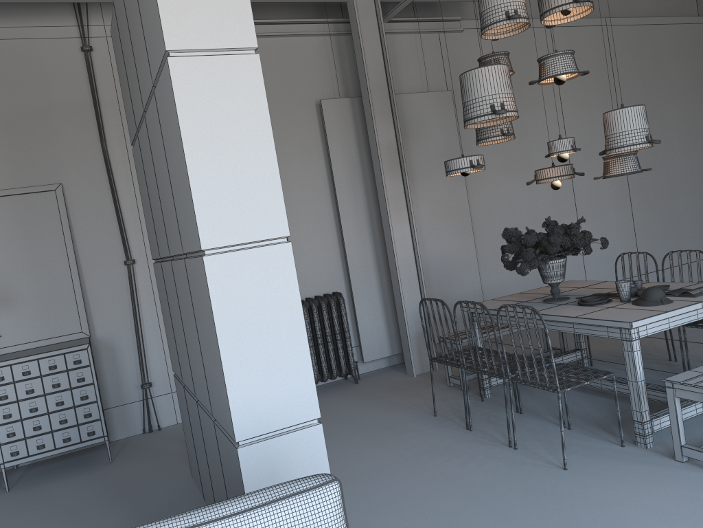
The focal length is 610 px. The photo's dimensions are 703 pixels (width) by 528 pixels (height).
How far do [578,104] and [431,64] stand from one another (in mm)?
2268

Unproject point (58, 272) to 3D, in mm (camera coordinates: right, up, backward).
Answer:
(-2643, -77, -5482)

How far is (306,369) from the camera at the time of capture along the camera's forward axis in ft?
8.83

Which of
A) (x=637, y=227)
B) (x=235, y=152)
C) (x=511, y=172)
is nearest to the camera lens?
(x=235, y=152)

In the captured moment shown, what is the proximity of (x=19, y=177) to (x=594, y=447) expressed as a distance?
16.9ft

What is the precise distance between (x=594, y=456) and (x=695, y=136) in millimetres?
7050

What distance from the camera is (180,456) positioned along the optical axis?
499cm

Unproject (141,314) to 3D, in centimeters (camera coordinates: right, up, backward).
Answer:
(-202, -48, -585)

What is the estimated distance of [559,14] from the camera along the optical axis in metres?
5.00

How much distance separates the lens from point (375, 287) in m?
6.66

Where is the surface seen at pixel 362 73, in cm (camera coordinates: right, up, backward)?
(11, 191, -613)

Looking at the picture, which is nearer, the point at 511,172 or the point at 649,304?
the point at 649,304

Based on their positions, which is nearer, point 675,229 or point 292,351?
point 292,351

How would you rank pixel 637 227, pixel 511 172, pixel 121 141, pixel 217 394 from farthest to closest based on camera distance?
1. pixel 637 227
2. pixel 511 172
3. pixel 121 141
4. pixel 217 394

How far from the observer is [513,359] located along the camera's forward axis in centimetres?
446

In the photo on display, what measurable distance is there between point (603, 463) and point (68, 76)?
5.42 m

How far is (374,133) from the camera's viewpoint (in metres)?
6.11

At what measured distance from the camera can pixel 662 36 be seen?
8724 millimetres

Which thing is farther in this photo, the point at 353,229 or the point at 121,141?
the point at 353,229

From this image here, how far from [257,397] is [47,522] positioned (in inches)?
97.9

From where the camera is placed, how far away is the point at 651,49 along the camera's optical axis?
28.3ft

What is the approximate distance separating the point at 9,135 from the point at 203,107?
3815mm

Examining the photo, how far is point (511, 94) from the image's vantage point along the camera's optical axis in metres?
4.49
